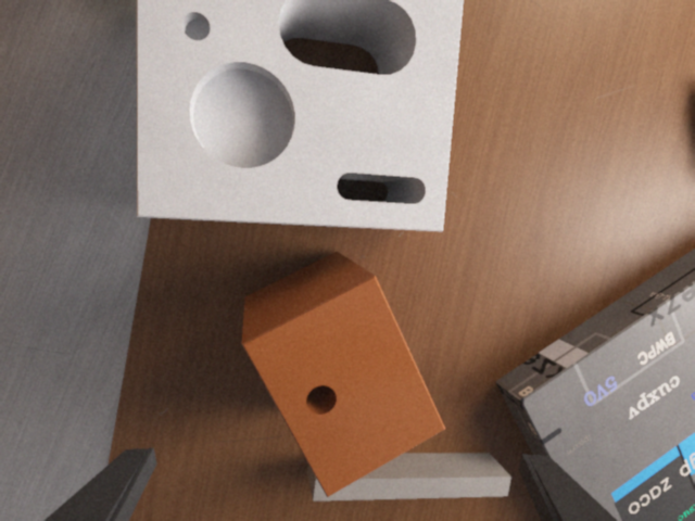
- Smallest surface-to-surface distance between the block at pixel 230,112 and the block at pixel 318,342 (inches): 0.6 inches
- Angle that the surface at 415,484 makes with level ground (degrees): 0 deg
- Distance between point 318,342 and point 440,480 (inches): 4.7 inches
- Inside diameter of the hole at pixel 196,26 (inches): 0.3 inches
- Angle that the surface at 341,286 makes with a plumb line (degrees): 0 deg
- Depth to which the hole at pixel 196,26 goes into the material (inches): 0.2 inches
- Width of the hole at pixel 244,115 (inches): 1.3 inches
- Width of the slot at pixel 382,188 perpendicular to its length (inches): 0.4 inches
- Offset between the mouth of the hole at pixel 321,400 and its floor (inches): 0.5 inches
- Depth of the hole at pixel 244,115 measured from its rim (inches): 0.3 inches
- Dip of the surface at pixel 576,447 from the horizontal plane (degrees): 0 deg
